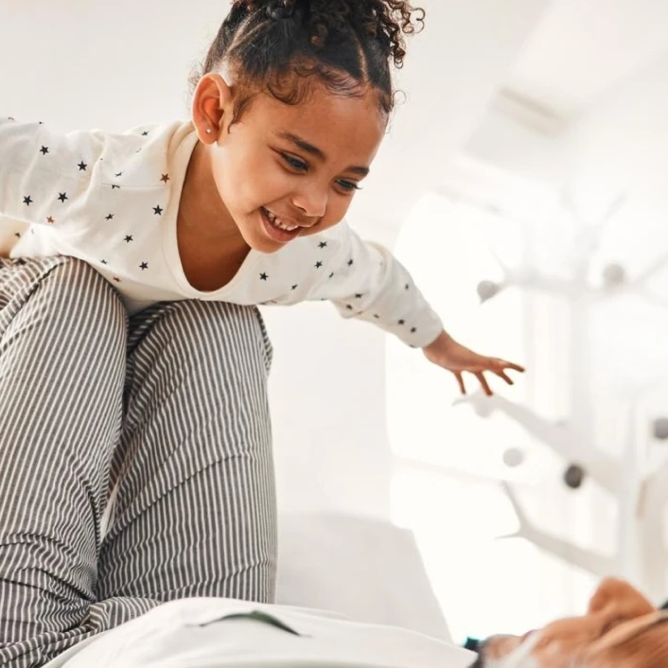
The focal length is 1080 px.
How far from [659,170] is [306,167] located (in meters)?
1.46

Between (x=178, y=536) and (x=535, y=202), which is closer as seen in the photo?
(x=178, y=536)

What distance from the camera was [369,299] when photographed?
1.06 m

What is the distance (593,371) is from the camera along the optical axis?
2073mm

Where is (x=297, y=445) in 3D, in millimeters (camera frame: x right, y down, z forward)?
(-45, 137, 1329)

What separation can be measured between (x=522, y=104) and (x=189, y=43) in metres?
0.72

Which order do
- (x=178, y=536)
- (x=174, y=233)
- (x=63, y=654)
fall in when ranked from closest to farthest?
1. (x=63, y=654)
2. (x=178, y=536)
3. (x=174, y=233)

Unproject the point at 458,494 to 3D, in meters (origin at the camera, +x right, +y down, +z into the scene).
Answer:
(0.19, 0.25, 1.66)

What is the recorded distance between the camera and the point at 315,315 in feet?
4.44

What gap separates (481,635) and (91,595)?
0.72 meters

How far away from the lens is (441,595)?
140 centimetres

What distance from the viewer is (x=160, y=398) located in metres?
0.80

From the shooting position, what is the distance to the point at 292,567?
1.21 meters

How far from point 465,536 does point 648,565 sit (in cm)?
52

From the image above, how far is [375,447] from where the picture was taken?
1.43m

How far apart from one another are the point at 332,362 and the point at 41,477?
0.73 m

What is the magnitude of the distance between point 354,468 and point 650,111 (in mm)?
966

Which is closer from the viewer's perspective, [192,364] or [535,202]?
[192,364]

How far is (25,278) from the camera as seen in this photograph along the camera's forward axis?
0.85 meters

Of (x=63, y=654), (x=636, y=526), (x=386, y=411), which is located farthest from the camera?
(x=636, y=526)

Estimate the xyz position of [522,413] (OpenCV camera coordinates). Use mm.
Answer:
(342, 145, 1947)

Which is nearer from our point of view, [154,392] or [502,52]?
[154,392]

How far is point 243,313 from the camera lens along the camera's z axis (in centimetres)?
89
